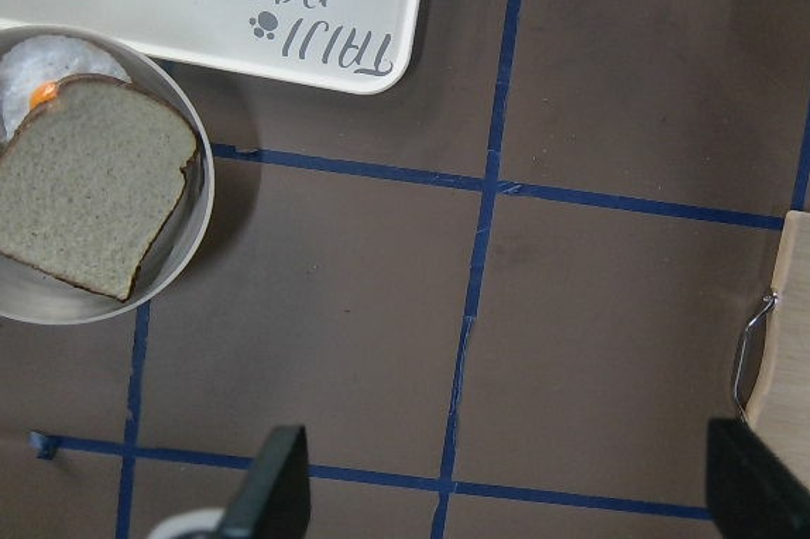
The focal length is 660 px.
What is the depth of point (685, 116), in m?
0.49
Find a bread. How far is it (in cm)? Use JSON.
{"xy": [92, 165], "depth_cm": 40.8}
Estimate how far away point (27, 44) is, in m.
0.42
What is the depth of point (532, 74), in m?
0.48
